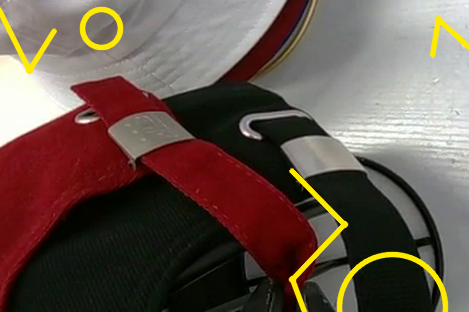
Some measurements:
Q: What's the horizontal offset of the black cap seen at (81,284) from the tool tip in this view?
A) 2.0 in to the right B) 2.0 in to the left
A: B
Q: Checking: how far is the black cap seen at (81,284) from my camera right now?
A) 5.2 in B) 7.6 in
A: A
